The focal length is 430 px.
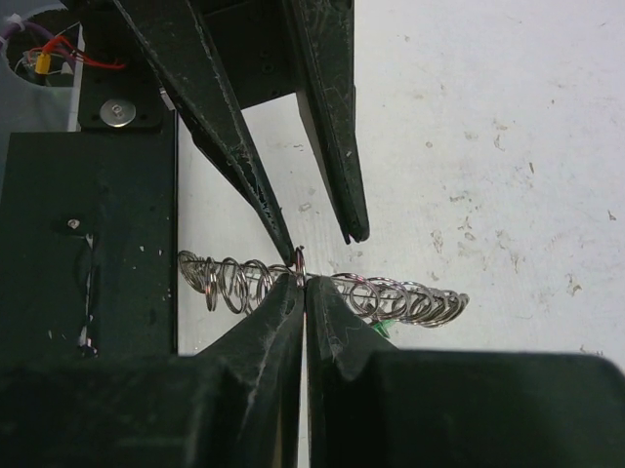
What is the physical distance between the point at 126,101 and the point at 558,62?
18.66 inches

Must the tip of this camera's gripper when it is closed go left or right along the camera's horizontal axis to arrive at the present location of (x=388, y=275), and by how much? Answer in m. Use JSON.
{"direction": "right", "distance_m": 0.068}

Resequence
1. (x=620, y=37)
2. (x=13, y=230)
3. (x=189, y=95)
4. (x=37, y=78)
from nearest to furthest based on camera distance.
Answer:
(x=189, y=95)
(x=13, y=230)
(x=37, y=78)
(x=620, y=37)

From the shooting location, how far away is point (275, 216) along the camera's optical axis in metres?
0.142

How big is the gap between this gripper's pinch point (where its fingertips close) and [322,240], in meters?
0.218

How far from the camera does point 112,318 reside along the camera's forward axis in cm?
31.9

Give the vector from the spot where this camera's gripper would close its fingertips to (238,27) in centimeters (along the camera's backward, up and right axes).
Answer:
(-0.3, 9.3, -2.4)

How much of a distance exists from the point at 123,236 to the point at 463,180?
311 millimetres

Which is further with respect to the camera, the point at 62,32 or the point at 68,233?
the point at 62,32

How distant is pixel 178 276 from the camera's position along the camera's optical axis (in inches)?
13.34

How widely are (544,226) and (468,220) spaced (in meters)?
0.079

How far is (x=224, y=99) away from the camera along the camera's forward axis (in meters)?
0.130

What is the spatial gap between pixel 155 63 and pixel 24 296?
272 mm

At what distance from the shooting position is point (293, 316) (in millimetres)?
109

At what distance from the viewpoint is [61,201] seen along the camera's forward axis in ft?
1.126

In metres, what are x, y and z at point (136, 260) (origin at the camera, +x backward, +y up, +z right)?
(-0.337, -0.021, -0.140)

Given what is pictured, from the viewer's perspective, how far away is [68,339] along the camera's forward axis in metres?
0.308

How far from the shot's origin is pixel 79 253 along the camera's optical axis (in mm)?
331

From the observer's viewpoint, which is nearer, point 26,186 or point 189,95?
point 189,95

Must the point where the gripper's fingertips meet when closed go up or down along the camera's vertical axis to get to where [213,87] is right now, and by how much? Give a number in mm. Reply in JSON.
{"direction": "up", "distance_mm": 63}

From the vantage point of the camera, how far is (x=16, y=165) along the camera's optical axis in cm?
34.8

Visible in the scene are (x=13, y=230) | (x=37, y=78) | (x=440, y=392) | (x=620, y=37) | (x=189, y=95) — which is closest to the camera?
(x=440, y=392)

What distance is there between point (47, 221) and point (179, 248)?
105 mm

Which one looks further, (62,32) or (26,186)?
(62,32)

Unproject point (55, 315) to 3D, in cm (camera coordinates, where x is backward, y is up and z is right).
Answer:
(-31.2, -6.1, -19.1)

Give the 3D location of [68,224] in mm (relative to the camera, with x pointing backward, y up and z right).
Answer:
(-336, 7, -194)

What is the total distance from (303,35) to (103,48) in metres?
0.334
